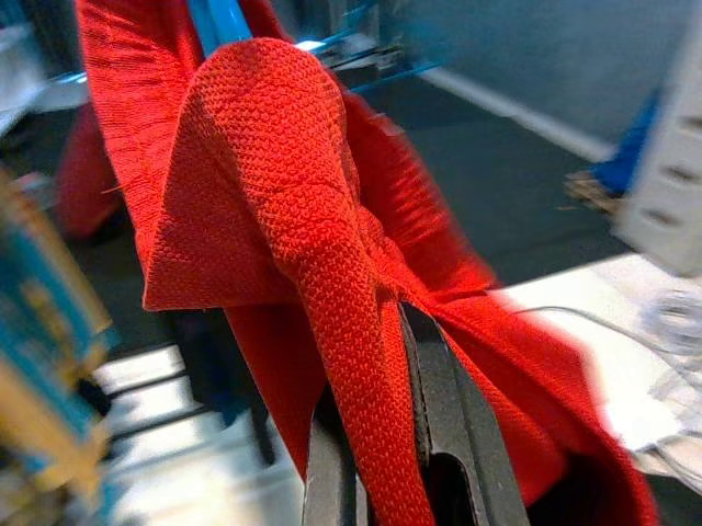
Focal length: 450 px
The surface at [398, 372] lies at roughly seven centimetres from the camera.
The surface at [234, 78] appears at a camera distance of seven centimetres.
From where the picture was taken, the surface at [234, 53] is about seven centimetres away.
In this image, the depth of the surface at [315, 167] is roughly seven centimetres.
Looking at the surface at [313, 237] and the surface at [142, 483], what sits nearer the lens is the surface at [313, 237].
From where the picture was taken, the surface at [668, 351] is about one hundred twelve centimetres away.
